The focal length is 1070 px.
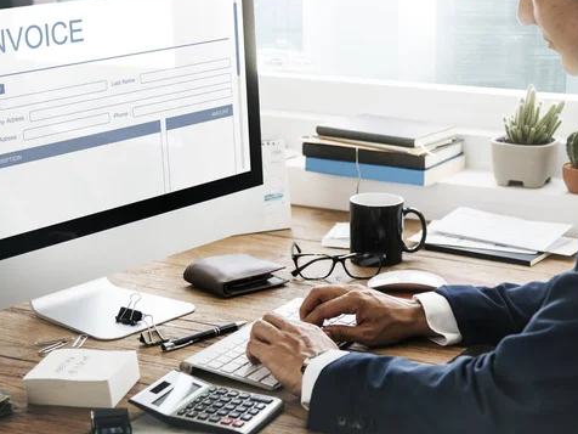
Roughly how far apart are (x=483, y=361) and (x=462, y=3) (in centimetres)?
139

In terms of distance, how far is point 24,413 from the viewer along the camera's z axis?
1.34 meters

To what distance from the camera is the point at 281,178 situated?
7.04ft

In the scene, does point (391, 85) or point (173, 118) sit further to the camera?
point (391, 85)

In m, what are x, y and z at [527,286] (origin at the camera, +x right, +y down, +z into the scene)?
(0.36, 0.11, 1.62)

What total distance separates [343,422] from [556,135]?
1.27m

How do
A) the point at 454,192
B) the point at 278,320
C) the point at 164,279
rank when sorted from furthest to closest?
the point at 454,192, the point at 164,279, the point at 278,320

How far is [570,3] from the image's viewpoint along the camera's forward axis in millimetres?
1297

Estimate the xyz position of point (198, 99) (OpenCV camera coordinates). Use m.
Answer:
(-0.15, -0.20, 1.77)

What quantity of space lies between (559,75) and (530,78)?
0.22 ft

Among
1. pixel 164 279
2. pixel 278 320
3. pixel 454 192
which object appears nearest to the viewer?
pixel 278 320

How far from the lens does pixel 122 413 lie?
1273 mm

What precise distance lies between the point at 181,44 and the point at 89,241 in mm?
358

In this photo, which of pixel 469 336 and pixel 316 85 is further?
pixel 316 85

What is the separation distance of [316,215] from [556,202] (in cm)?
50

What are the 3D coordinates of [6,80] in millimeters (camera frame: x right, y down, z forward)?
(-395, -190, 1496)

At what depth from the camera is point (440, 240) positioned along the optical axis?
205 centimetres

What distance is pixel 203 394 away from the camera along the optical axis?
4.44 ft

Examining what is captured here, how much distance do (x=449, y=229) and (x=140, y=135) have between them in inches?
27.3

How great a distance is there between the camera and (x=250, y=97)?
185cm

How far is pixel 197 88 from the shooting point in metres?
1.76

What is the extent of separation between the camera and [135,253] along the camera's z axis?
1.70 meters

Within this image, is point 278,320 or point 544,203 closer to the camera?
point 278,320
